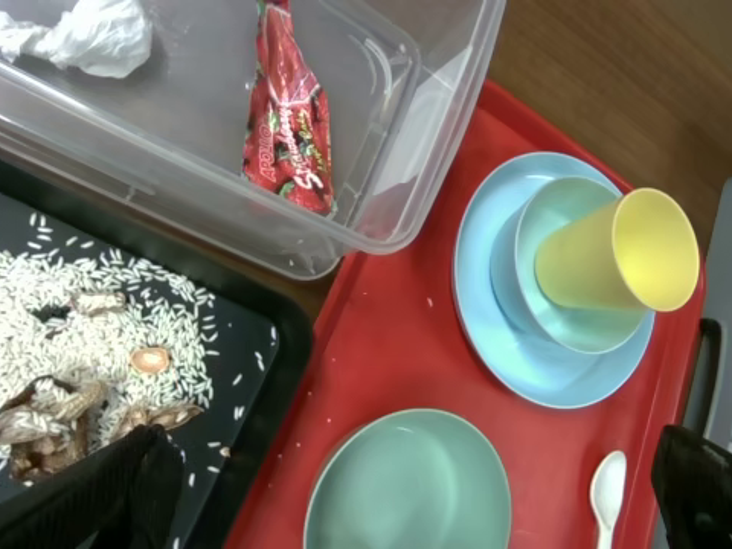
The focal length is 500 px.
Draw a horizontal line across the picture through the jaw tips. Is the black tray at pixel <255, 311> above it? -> yes
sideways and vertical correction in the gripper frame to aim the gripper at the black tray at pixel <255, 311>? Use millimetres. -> left: 93 millimetres, down: 72 millimetres
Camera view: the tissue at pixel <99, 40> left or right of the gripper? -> left
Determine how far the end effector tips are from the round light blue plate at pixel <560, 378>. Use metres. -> approximately 0.294 metres
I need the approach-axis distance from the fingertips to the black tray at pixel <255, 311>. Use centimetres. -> approximately 17.6 centimetres
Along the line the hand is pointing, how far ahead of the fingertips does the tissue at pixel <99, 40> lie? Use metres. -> approximately 0.197 metres
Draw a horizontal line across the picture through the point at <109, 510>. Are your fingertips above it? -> yes
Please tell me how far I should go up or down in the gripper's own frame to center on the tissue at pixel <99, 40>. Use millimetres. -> up: 70 millimetres
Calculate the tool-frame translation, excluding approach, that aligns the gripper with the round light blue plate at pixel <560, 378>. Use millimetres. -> right: 106 millimetres, down: 157 millimetres
